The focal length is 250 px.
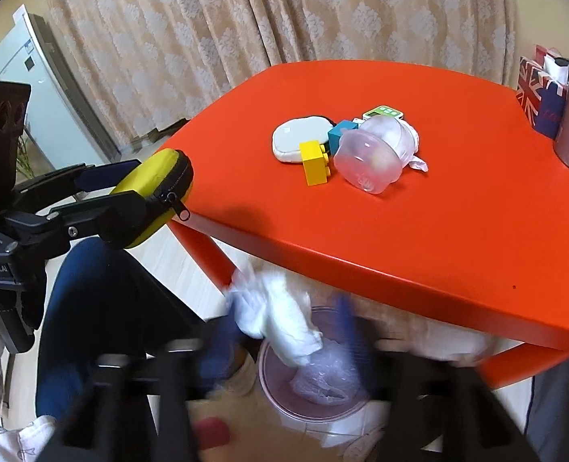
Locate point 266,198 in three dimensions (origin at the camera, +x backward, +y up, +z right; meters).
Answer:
(-0.242, 0.032, -0.018)

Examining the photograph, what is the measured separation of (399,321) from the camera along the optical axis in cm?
55.9

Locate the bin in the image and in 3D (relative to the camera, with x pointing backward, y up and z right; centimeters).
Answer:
(309, 406), at (-41.7, -36.1, 5.1)

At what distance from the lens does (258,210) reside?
0.23 m

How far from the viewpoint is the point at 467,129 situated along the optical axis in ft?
0.79

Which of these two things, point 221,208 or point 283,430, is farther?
point 283,430

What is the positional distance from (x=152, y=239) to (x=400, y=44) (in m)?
1.48

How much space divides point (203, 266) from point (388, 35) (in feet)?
4.09

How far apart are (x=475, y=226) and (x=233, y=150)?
29.5 centimetres

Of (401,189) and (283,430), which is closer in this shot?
(401,189)

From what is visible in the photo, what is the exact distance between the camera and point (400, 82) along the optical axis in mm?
356

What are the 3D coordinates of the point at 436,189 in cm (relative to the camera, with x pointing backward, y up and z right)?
(-19.6, 3.9, 13.9)

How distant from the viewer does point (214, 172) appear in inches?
11.70

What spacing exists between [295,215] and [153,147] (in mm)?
1932

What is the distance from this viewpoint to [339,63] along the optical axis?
476mm

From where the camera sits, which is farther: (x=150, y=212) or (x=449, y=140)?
(x=449, y=140)

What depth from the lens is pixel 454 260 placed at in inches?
6.00

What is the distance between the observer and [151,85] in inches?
48.71
